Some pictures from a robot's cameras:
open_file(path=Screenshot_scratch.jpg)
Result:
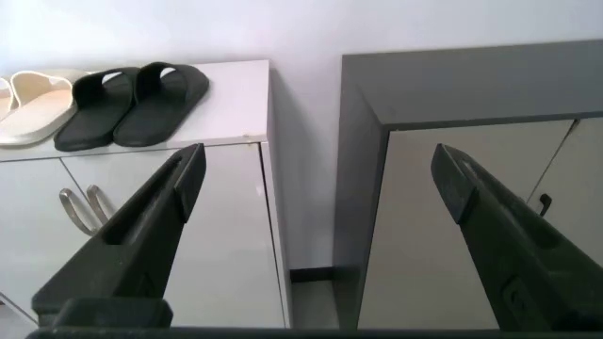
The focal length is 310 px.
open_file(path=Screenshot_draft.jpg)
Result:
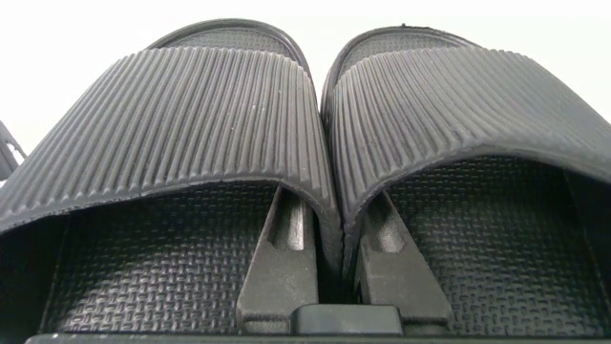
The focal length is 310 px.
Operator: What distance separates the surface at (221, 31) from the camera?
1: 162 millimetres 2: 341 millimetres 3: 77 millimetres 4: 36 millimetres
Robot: 1
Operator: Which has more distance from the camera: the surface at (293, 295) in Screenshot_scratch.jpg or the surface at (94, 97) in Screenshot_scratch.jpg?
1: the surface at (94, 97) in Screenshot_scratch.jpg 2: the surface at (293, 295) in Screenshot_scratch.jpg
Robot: 2
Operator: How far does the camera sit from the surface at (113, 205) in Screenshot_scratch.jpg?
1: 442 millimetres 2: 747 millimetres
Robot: 1
